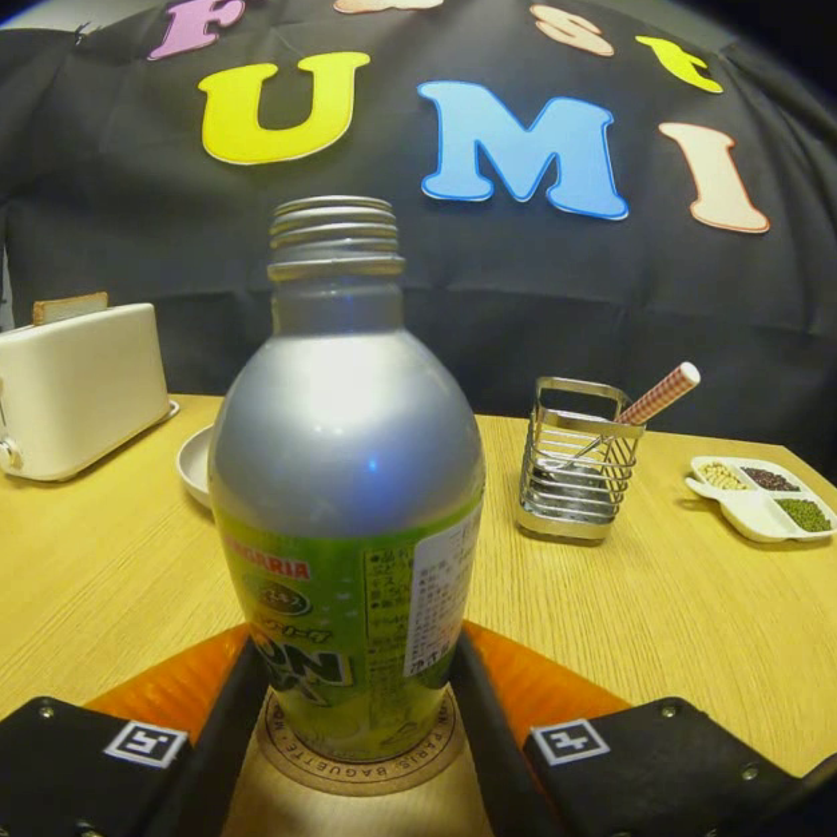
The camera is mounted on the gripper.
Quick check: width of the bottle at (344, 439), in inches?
2.1in
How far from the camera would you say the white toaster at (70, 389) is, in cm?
31.6cm
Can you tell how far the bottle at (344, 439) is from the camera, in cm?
7.3cm
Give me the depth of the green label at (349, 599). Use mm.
82mm
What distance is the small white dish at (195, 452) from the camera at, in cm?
33.3cm
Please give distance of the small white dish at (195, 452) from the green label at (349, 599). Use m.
0.287m
